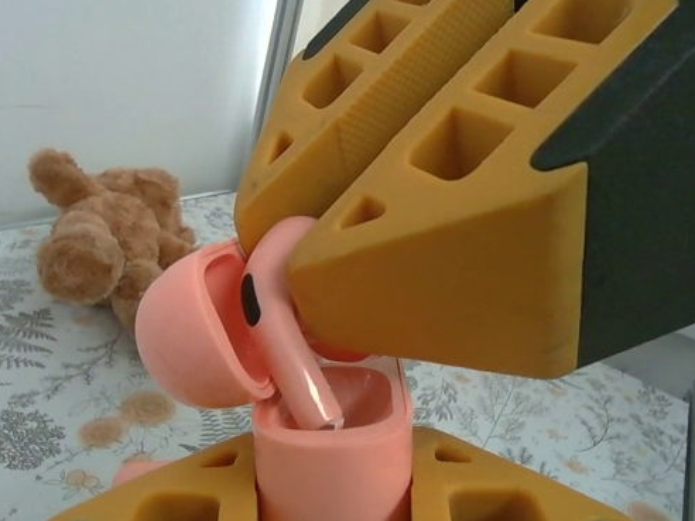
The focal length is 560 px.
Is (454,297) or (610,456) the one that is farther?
(610,456)

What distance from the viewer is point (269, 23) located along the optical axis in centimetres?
89.8

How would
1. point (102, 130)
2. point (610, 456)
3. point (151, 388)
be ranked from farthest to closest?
point (102, 130)
point (610, 456)
point (151, 388)

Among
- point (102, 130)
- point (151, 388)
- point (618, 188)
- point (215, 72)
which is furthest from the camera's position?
point (215, 72)

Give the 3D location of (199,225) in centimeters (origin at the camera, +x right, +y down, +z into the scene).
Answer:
(-20.5, -4.9, 76.3)

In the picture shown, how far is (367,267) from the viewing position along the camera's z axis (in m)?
0.07

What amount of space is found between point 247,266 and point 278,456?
0.03 meters

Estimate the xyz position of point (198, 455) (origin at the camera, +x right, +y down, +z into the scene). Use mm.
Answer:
(-22, 28, 80)

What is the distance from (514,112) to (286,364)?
0.138 feet

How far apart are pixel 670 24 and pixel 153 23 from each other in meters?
0.79

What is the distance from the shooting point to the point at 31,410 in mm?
386

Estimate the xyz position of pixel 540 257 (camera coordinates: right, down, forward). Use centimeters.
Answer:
(2.2, 0.0, 6.3)

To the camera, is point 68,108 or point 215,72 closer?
point 68,108

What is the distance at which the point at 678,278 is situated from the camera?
0.08 meters

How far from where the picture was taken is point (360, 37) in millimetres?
97

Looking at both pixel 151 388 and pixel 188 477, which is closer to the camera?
pixel 188 477

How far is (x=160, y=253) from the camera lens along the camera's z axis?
57.9 cm

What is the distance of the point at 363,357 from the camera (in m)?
0.08

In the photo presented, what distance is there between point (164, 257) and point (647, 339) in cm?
54.8

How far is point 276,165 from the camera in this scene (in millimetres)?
86

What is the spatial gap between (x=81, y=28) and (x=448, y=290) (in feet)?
2.40

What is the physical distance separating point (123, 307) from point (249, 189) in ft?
1.39

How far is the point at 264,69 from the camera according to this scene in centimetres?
92.1
